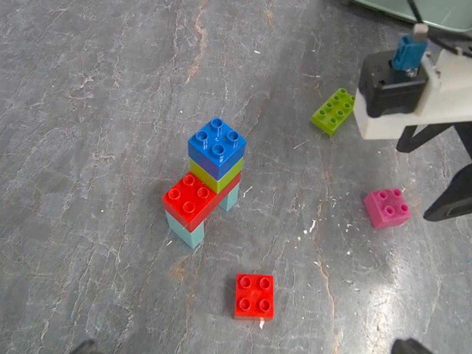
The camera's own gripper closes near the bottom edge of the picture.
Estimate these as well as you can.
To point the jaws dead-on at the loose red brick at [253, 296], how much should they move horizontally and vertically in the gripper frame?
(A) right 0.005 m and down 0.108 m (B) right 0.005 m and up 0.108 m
A
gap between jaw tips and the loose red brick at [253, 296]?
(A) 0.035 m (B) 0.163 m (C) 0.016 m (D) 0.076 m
B
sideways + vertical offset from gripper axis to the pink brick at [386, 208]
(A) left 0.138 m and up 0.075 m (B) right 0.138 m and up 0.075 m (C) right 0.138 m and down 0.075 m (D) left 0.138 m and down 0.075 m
C
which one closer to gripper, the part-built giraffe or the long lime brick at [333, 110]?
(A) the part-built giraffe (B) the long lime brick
A
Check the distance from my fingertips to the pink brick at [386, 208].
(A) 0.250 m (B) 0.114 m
A
